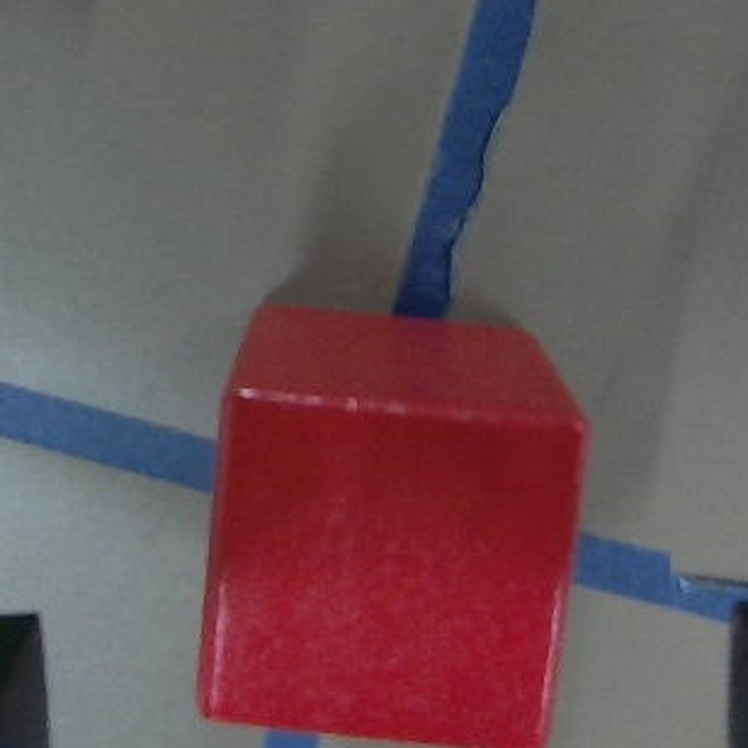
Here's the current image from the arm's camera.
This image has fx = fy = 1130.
1. Ignore everything else; how wide is the red block in metres?
0.048 m
2. From this vantage point, how far off is the red block in metres?
0.150 m
